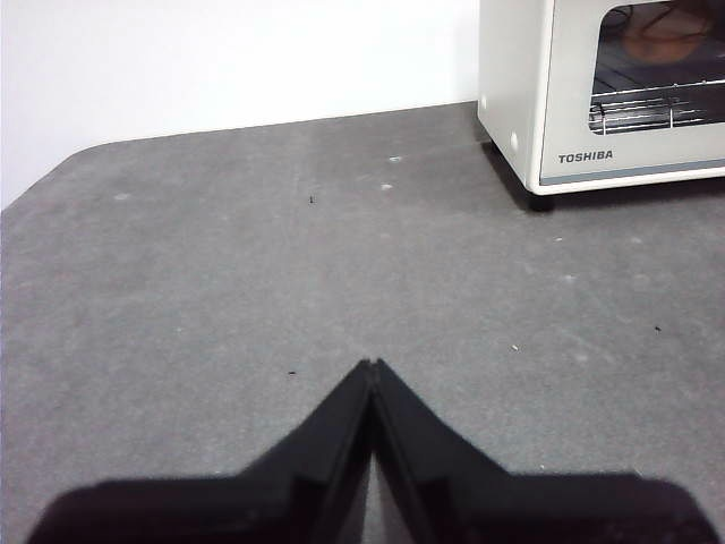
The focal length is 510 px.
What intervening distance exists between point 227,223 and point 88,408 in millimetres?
223

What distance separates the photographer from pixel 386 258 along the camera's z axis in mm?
398

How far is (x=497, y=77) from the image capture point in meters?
0.47

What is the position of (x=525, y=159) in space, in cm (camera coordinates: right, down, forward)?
(12.3, -9.1, 41.1)

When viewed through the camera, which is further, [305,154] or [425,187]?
[305,154]

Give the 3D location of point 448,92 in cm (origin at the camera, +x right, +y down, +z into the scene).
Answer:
(11.0, -25.8, 73.6)

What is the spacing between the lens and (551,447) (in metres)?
0.24

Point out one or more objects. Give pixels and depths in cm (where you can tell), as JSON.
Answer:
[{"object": "oven", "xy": [602, 92], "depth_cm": 36.5}, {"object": "potato", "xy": [663, 34]}]

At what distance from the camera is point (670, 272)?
0.35 m

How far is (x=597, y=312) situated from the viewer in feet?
1.06

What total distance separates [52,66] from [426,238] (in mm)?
572

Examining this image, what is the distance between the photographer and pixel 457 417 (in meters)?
0.26

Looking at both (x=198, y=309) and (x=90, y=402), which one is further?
(x=198, y=309)

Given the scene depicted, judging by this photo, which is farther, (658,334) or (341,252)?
(341,252)

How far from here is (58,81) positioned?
0.68 metres

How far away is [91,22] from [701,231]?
70.9 centimetres

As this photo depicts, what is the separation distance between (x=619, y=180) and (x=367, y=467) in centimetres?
36.7

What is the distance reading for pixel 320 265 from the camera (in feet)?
1.31
